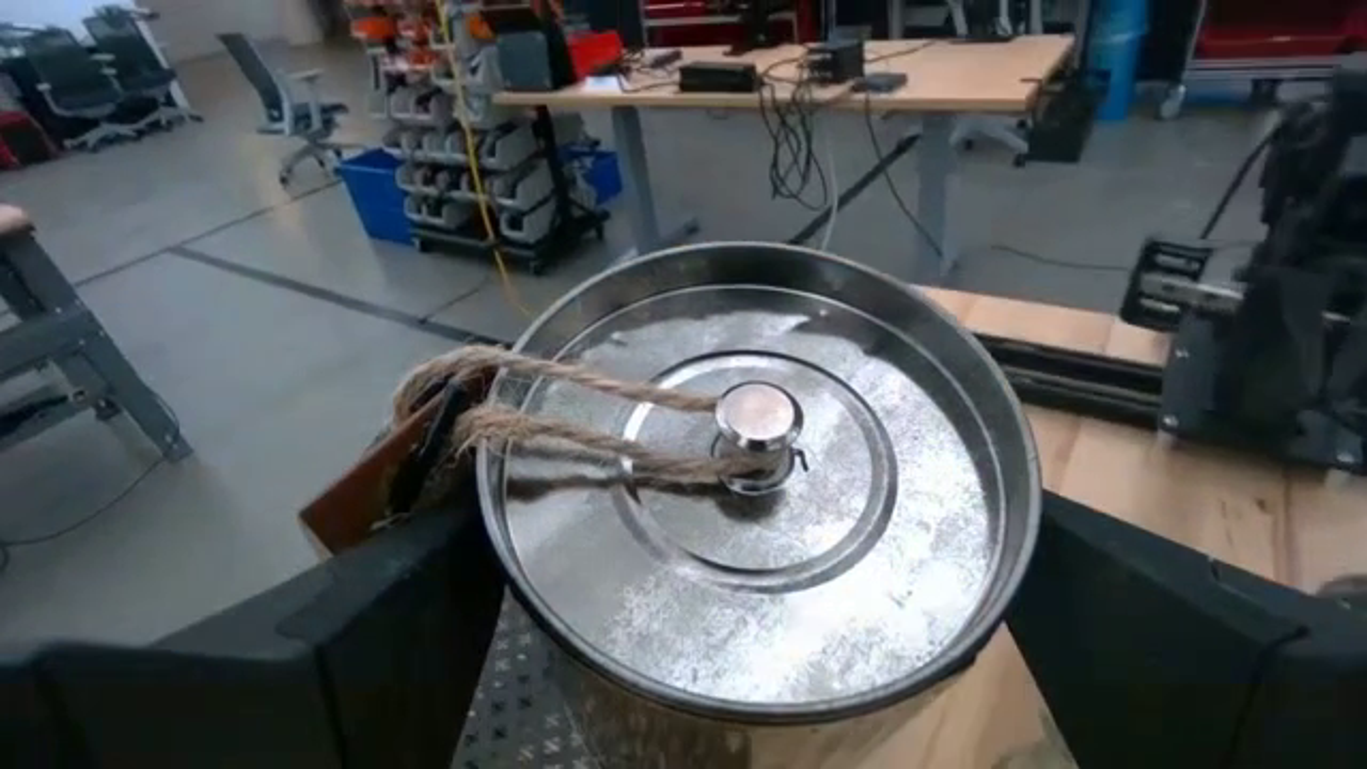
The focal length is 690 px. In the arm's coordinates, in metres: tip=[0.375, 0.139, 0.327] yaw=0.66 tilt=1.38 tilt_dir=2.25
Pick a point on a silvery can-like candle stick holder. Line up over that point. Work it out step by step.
Silvery can-like candle stick holder: pixel (746, 513)
Where the gripper would land: (752, 511)
Offset right in the picture ≈ -0.001 m
Offset up in the picture ≈ -0.013 m
Picture right, in the arm's axes = (cos(yaw), sin(yaw)) = (cos(0.66), sin(0.66)) = (0.790, 0.613)
Picture up, in the arm's axes = (-sin(yaw), cos(yaw)) = (-0.613, 0.790)
Move = offset right × picture right + offset up × picture up = -0.001 × (0.790, 0.613) + (-0.013) × (-0.613, 0.790) = (0.007, -0.011) m
New position = tip + move = (0.375, 0.139) + (0.007, -0.011) = (0.382, 0.128) m
Length of the move = √(0.007² + (-0.011)²) = 0.013 m
Lined up before moving (within 0.02 m)? 0.013 < 0.02, so yes
